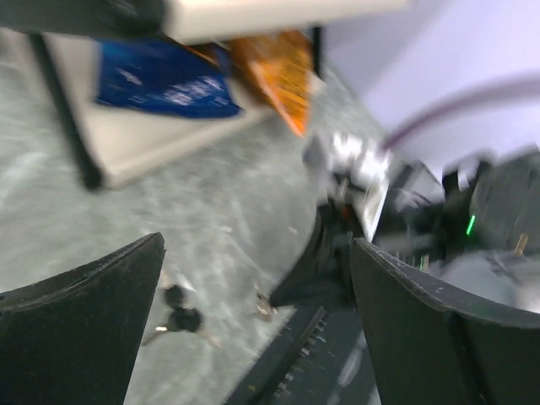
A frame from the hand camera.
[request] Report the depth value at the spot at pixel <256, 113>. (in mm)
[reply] 494 millimeters
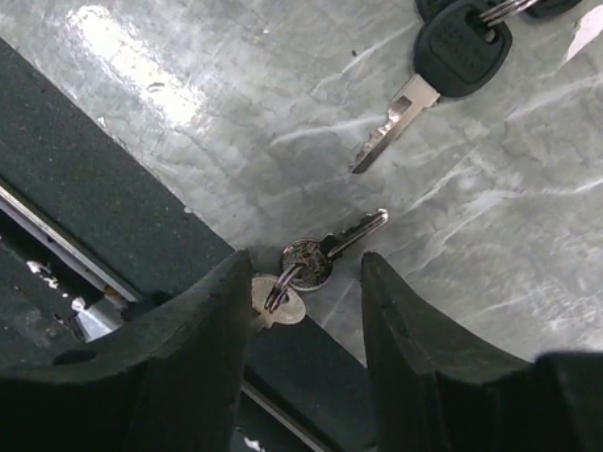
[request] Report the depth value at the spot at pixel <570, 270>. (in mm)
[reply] 153 millimeters
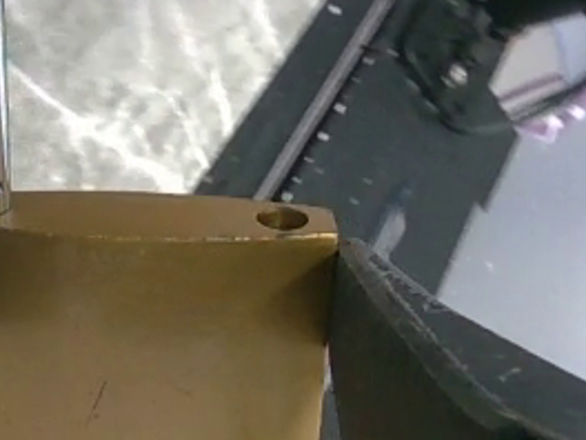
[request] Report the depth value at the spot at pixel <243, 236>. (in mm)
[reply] 134 millimeters
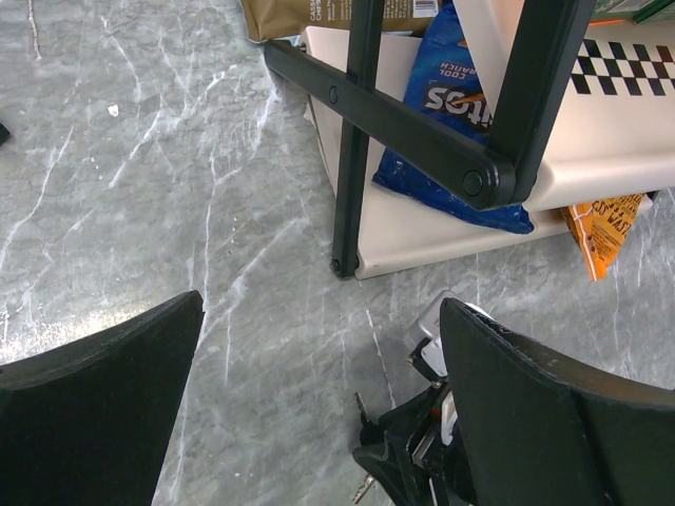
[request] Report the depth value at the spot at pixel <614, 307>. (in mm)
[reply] 527 millimeters
